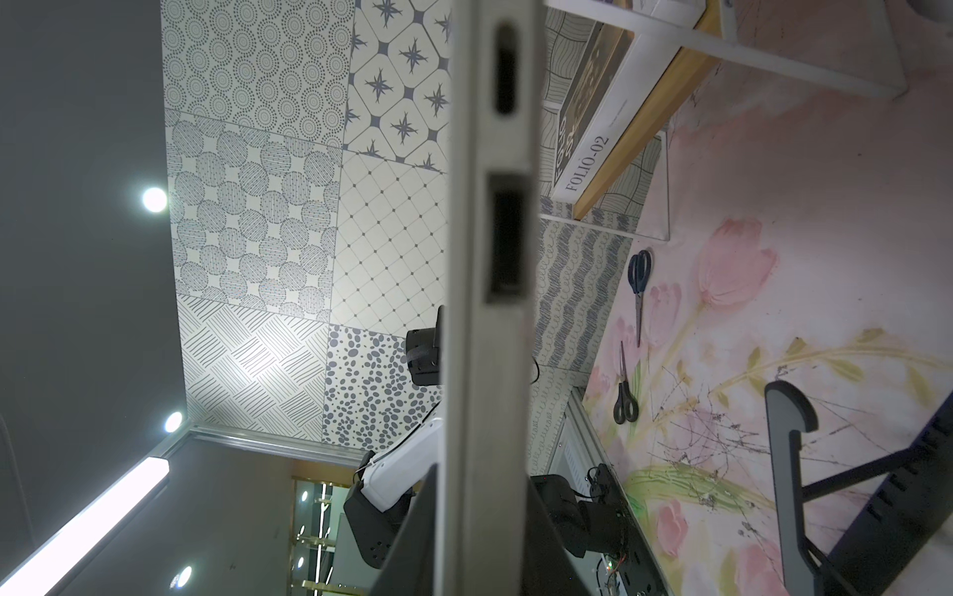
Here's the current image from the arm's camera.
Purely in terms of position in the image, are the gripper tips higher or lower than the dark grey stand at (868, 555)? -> higher
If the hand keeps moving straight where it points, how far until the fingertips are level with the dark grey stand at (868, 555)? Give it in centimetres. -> approximately 7.7 cm
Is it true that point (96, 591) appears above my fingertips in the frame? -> no
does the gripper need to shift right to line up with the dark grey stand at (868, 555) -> yes
